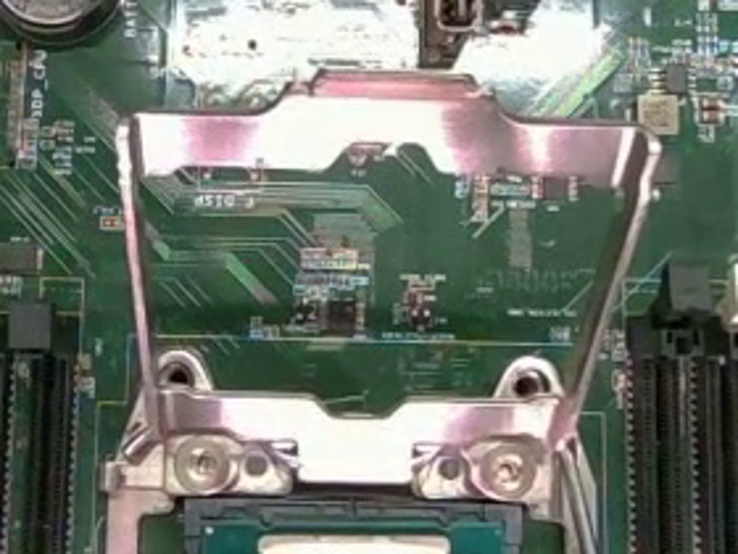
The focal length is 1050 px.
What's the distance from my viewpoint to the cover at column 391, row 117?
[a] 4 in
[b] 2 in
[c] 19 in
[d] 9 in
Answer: a
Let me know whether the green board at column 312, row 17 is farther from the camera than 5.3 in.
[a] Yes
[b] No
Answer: a
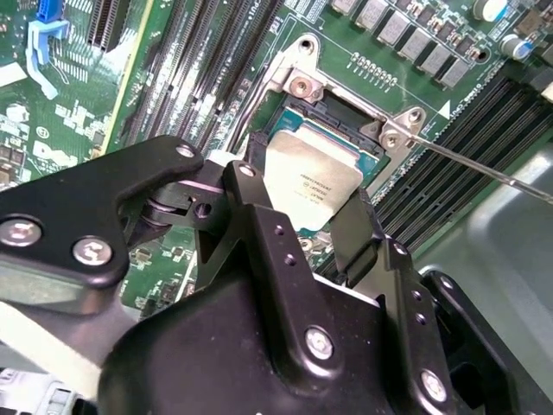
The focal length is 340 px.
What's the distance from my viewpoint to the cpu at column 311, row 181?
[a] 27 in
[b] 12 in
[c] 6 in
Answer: c
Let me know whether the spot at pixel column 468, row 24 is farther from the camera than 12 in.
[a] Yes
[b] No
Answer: b
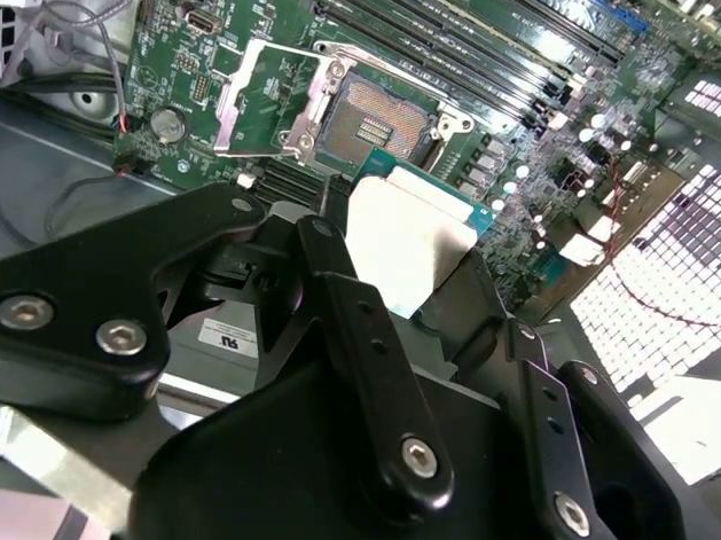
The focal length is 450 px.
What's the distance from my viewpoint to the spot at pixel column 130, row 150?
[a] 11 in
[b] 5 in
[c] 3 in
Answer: a
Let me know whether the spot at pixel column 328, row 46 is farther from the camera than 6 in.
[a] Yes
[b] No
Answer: a
